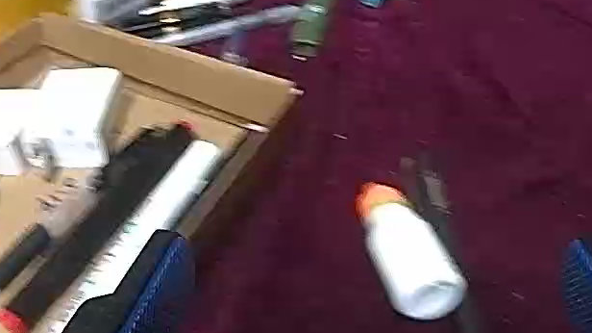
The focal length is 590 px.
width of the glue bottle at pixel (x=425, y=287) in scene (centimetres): 3
